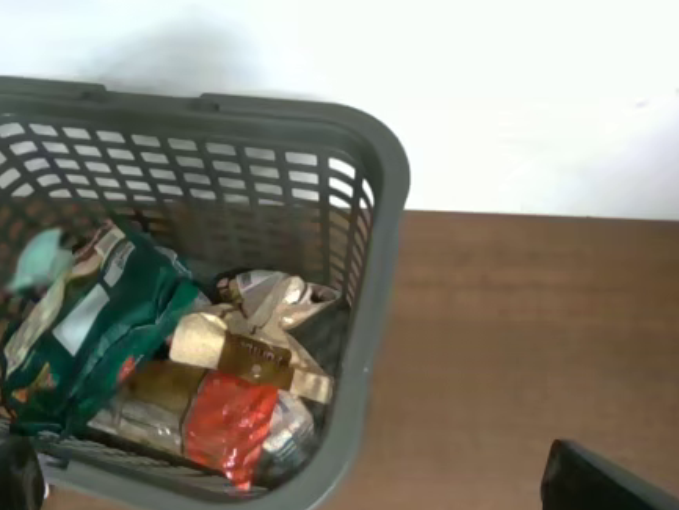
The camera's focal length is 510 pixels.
For the fingertips to be even with the shiny red packet seen at x=228, y=429, the arm must advance 279 millimeters.
Measured from the fingertips, the gold-brown packet seen at x=251, y=358 is 366 millimeters away.
The depth at the glossy dark green packet seen at x=118, y=319 is 437 millimeters.
The side of the gripper that the glossy dark green packet seen at x=118, y=319 is on is the left.
Laterally, the shiny red packet seen at x=228, y=429 lies away from the gripper tips by 59 millimeters to the left.
